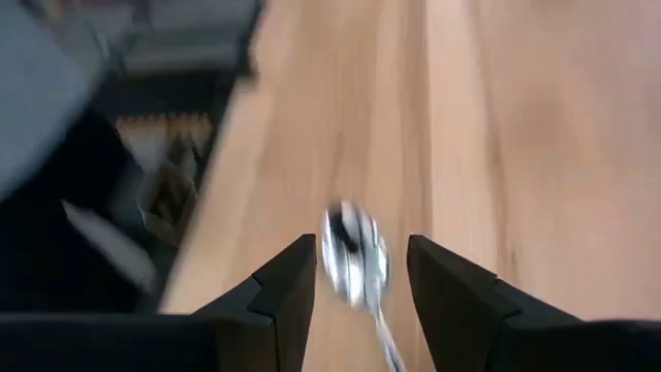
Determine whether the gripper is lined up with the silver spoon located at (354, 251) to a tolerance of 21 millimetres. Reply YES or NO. NO
